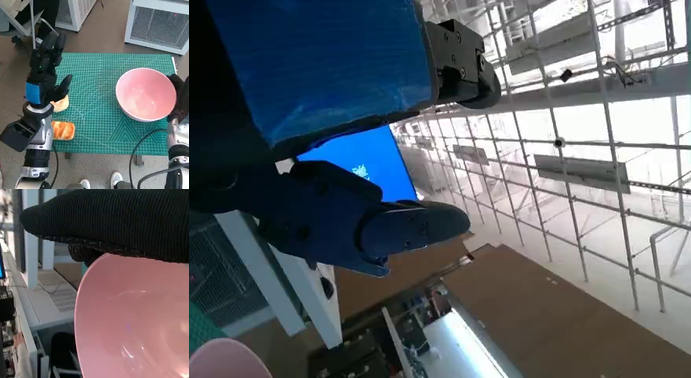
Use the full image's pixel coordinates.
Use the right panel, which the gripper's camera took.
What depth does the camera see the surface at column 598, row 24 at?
About 89.6 inches.
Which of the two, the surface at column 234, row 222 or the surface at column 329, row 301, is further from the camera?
The surface at column 329, row 301.
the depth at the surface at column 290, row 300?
About 37.7 inches.
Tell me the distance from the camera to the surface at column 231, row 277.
About 45.3 inches.
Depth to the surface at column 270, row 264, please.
About 36.4 inches.
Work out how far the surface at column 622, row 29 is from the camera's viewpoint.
About 85.2 inches.
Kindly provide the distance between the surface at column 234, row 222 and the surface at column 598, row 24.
About 103.5 inches.
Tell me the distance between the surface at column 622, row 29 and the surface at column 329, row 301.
About 99.5 inches.
